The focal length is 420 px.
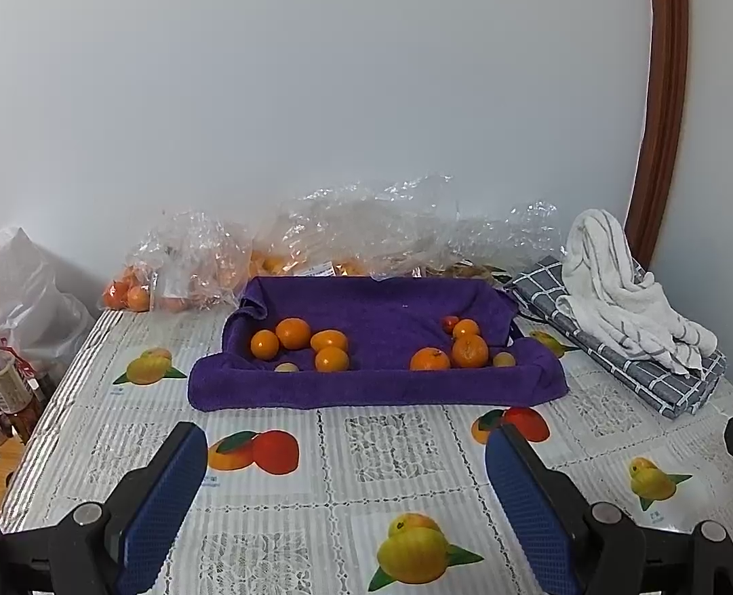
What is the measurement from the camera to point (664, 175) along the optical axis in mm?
634

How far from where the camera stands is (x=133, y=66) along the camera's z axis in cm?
48.1

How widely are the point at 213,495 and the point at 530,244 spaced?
0.52m

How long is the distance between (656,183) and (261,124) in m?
0.73

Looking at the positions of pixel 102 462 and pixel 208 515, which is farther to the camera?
pixel 102 462

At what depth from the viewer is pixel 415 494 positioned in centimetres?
31.2

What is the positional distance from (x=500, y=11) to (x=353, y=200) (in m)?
0.39

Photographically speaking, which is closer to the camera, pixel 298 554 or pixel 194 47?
pixel 298 554

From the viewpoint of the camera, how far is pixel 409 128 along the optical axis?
0.60 m

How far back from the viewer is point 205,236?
0.55m

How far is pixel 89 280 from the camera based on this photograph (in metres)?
0.63

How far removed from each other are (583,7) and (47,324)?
1019 millimetres

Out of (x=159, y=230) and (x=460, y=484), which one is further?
(x=159, y=230)

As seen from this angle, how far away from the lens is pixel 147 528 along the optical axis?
0.07m

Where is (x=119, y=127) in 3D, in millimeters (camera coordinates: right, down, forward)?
(-375, -266, 522)

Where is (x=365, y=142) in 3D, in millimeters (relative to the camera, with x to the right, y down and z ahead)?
(0, -233, 600)

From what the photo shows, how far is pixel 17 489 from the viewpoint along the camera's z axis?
9.84 inches

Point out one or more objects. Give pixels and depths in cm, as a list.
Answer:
- white striped towel (625, 301): 46.9 cm
- grey checked cloth (666, 383): 39.8 cm
- purple towel (381, 390): 39.6 cm
